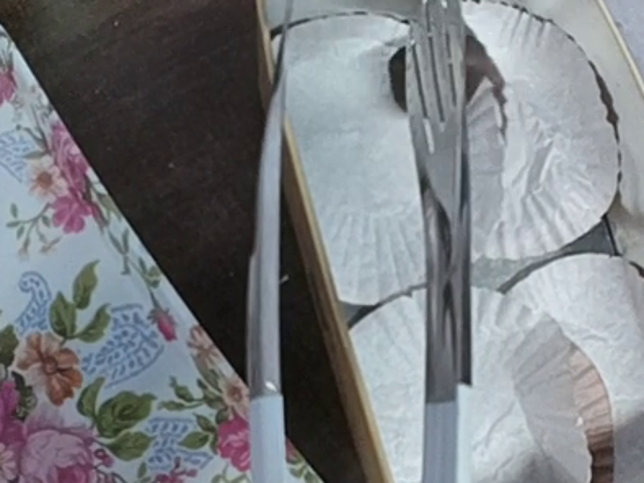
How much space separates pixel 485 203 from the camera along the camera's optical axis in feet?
0.588

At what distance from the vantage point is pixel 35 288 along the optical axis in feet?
0.554

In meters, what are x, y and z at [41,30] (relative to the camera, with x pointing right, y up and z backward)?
(-0.115, 0.087, -0.195)

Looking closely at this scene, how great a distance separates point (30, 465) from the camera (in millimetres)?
154

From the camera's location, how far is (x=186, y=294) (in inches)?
6.93

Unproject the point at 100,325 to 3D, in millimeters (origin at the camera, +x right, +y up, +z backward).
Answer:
(-72, -26, -168)

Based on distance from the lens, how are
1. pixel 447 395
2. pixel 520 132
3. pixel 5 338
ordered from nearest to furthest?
pixel 447 395 < pixel 5 338 < pixel 520 132

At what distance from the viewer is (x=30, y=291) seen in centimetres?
16.8

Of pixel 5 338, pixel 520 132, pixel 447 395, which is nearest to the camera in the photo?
pixel 447 395

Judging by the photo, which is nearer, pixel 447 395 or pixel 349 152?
pixel 447 395

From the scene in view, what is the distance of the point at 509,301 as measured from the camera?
16.2 cm

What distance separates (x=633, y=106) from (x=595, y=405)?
0.338 feet

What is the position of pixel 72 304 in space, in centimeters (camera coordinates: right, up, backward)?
(-8.3, -2.0, -16.9)

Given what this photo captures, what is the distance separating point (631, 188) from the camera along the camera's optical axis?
0.170m

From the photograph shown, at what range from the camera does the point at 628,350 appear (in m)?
0.175

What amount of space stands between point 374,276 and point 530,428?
0.074 m

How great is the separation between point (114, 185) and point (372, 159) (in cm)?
8.9

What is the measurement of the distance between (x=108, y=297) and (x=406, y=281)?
98mm

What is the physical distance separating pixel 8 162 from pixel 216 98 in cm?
8.0

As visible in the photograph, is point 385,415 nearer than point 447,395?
No

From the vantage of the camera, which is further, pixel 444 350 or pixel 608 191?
pixel 608 191

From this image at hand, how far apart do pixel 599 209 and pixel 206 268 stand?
0.139m

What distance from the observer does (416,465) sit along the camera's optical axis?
0.164 m
